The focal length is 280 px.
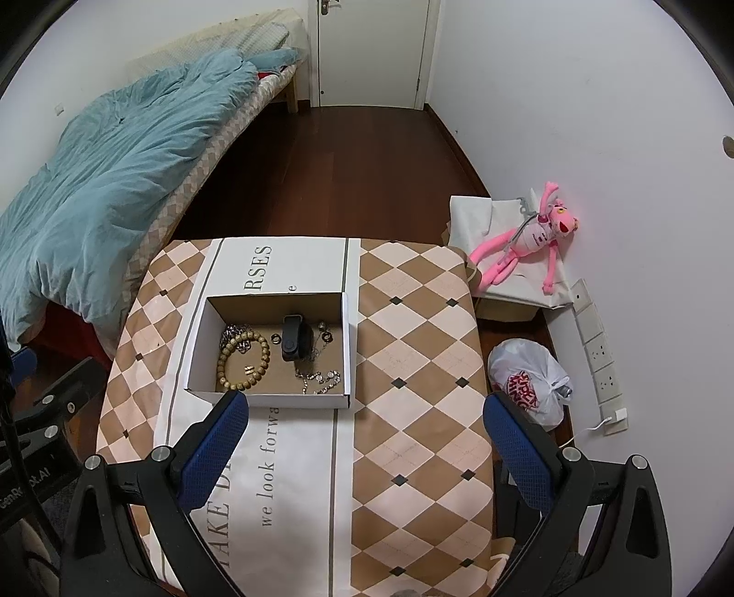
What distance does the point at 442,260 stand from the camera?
0.446 metres

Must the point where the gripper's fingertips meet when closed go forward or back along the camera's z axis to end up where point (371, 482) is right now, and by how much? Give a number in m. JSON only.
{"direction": "forward", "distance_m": 0.149}

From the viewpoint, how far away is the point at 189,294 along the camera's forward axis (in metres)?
0.392

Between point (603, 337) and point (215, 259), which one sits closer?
point (215, 259)

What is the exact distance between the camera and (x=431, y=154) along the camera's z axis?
147.6 centimetres

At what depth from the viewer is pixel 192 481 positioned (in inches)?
2.39

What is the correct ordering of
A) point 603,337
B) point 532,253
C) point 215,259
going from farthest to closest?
1. point 532,253
2. point 603,337
3. point 215,259

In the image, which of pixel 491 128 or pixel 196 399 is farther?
pixel 491 128

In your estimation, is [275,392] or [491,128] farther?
[491,128]

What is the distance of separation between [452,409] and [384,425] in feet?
0.286

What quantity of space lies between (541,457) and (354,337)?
1.028 feet

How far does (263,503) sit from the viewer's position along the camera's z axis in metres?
0.256

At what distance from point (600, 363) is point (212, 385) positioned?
851 millimetres

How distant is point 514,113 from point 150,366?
134.3 cm

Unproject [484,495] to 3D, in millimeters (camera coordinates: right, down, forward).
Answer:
(145, 220, 267)

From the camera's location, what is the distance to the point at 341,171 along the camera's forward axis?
131.7 cm

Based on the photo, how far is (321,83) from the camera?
1.663 metres

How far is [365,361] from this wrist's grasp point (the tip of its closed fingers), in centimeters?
22.6

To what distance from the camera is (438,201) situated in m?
1.230

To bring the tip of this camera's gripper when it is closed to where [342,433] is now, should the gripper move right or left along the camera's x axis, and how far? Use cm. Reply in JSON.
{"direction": "left", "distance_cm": 2.6}

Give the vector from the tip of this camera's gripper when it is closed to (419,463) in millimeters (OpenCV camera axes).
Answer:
(63, 137, 162)

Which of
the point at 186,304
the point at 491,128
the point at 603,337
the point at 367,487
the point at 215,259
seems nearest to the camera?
the point at 367,487

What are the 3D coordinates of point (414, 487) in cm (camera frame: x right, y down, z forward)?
(5.8, 19.9, 27.6)

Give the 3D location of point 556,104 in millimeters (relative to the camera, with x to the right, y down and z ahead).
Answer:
(607, -657, 553)

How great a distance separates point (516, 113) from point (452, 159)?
27.63 inches

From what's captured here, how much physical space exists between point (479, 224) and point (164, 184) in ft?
3.038

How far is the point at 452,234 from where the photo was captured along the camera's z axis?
893 millimetres
